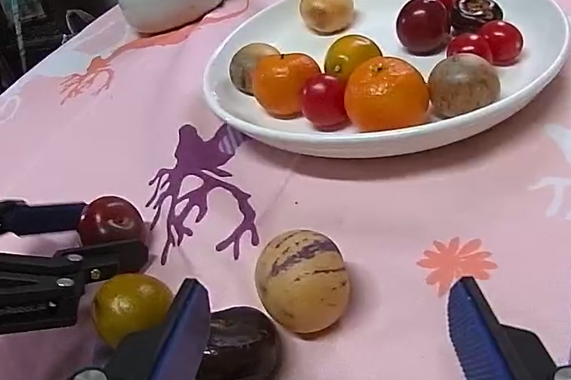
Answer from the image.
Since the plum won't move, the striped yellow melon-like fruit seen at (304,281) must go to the left in the image to meet it.
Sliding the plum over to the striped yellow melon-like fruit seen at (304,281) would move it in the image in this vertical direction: down.
